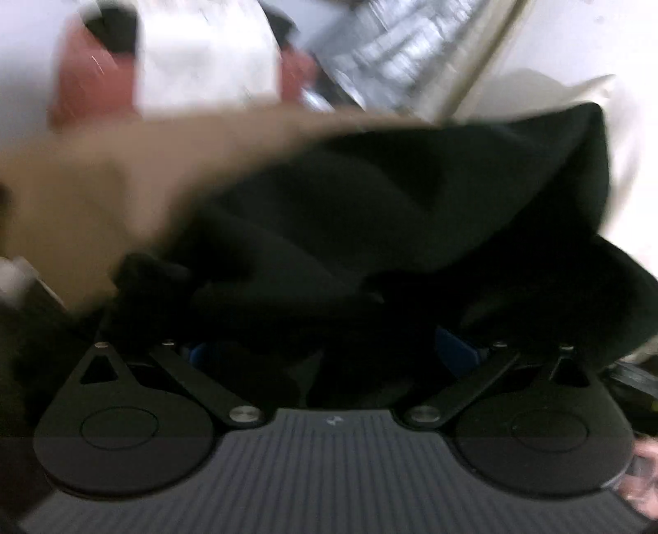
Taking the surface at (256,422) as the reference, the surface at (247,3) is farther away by 27 centimeters.
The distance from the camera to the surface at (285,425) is 6 centimeters.
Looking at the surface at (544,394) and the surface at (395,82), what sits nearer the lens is the surface at (544,394).
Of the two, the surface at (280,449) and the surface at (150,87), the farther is the surface at (150,87).
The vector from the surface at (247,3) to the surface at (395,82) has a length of 63 centimeters.
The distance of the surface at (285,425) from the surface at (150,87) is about 39 centimeters.
